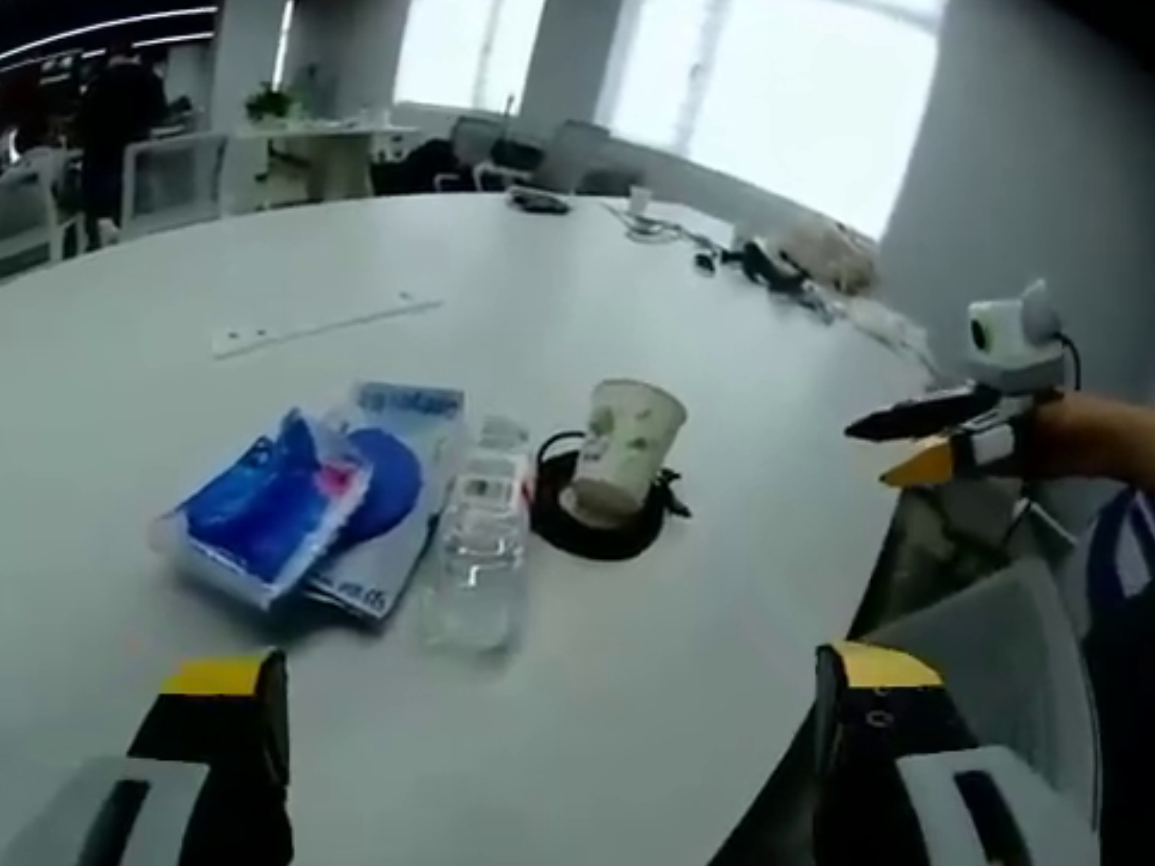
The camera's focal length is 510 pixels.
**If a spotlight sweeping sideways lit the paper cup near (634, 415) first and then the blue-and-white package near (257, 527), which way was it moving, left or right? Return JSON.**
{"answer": "left"}

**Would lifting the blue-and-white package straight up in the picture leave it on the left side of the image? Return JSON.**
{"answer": "yes"}

